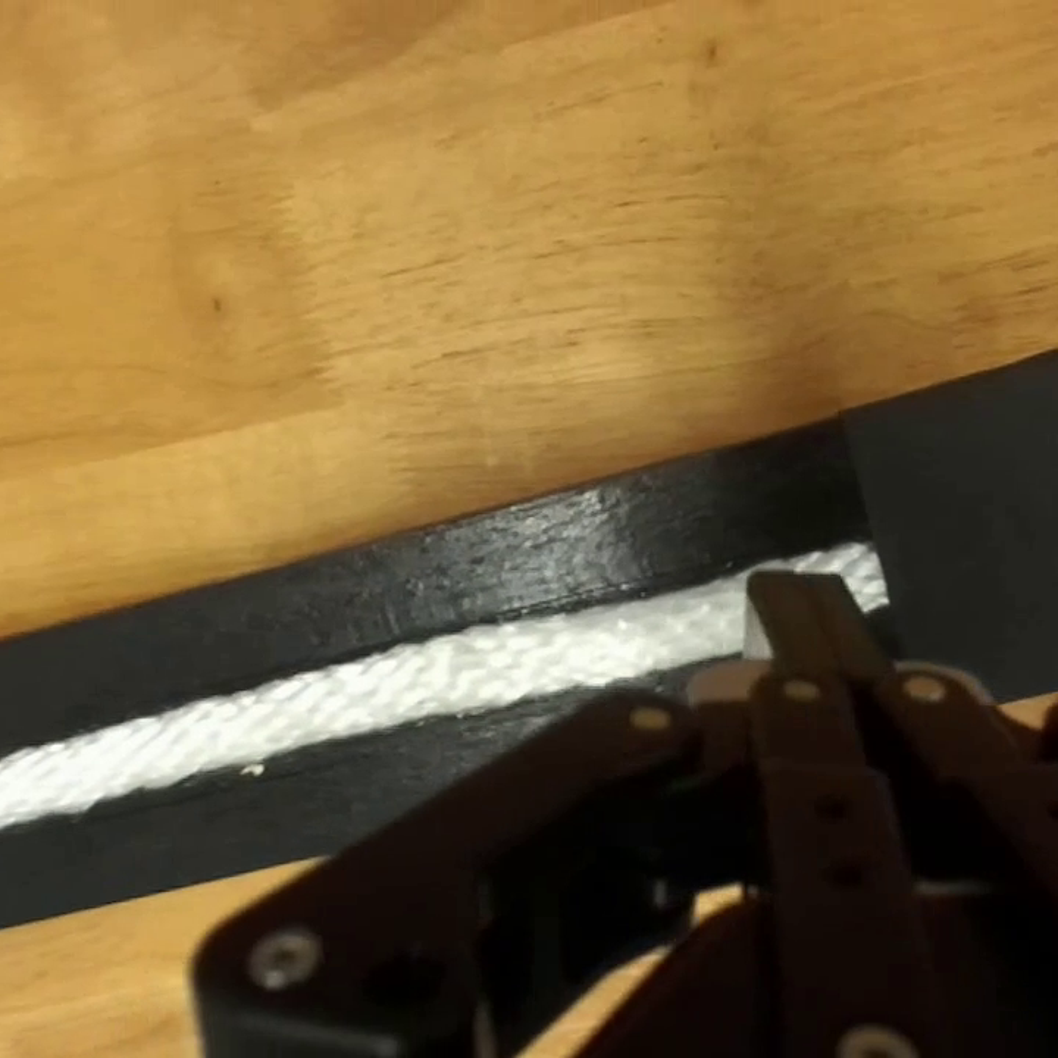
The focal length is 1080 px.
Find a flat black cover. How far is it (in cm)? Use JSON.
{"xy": [995, 531], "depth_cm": 22.5}
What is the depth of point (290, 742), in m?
0.243
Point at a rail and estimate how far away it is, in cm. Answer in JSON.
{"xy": [547, 544], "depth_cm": 23.5}
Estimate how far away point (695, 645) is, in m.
0.230
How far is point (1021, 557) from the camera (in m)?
0.226
